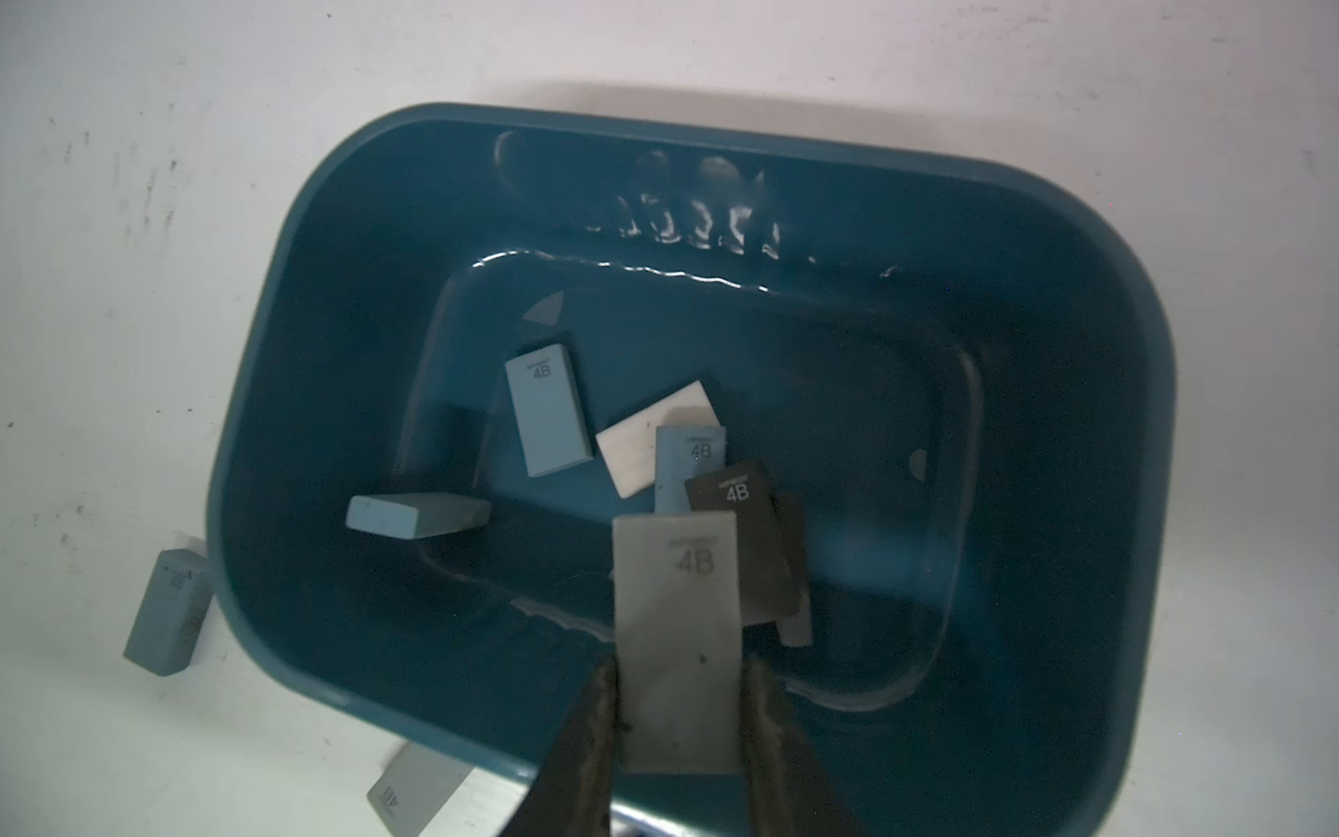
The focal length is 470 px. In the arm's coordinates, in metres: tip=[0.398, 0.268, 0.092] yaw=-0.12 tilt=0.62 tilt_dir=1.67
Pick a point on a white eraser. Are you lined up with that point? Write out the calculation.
White eraser: at (676, 559)
Where the gripper would land if lowered straight down: (676, 683)
Offset right in the image ~ 0.001 m
Offset up in the image ~ 0.023 m
Image right, in the arm's axes = (cos(yaw), sin(yaw)) = (cos(-0.12), sin(-0.12)) = (0.993, -0.120)
Image up, in the arm's axes = (-sin(yaw), cos(yaw)) = (0.120, 0.993)
Move = offset right * image right + offset up * image up = 0.001 * (0.993, -0.120) + 0.023 * (0.120, 0.993) = (0.004, 0.023) m
Target = tip + move = (0.398, 0.268) + (0.004, 0.023) = (0.402, 0.291) m
Distance to move = sqrt(0.004**2 + 0.023**2) = 0.023 m
Lined up (within 0.02 m)? 0.023 >= 0.02, so no
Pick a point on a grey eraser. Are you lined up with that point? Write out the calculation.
Grey eraser: at (178, 594)
Where the gripper would land if lowered straight down: (676, 683)
Offset right in the image ~ -0.235 m
Offset up in the image ~ -0.009 m, ignoring height (the point only appears above the landing spot because of the viewpoint)
Image right, in the arm's axes = (cos(yaw), sin(yaw)) = (cos(-0.12), sin(-0.12)) = (0.993, -0.120)
Image up, in the arm's axes = (-sin(yaw), cos(yaw)) = (0.120, 0.993)
Move = offset right * image right + offset up * image up = -0.235 * (0.993, -0.120) + (-0.009) * (0.120, 0.993) = (-0.234, 0.019) m
Target = tip + move = (0.398, 0.268) + (-0.234, 0.019) = (0.164, 0.287) m
Distance to move = sqrt((-0.234)**2 + 0.019**2) = 0.235 m
Lined up (within 0.02 m)? 0.235 >= 0.02, so no
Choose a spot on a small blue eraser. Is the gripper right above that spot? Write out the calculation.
Small blue eraser: at (541, 381)
Where the gripper would land if lowered straight down: (676, 683)
Offset right in the image ~ -0.066 m
Offset up in the image ~ 0.075 m
Image right, in the arm's axes = (cos(yaw), sin(yaw)) = (cos(-0.12), sin(-0.12)) = (0.993, -0.120)
Image up, in the arm's axes = (-sin(yaw), cos(yaw)) = (0.120, 0.993)
Move = offset right * image right + offset up * image up = -0.066 * (0.993, -0.120) + 0.075 * (0.120, 0.993) = (-0.057, 0.082) m
Target = tip + move = (0.398, 0.268) + (-0.057, 0.082) = (0.341, 0.350) m
Distance to move = sqrt((-0.057)**2 + 0.082**2) = 0.100 m
Lined up (within 0.02 m)? 0.100 >= 0.02, so no
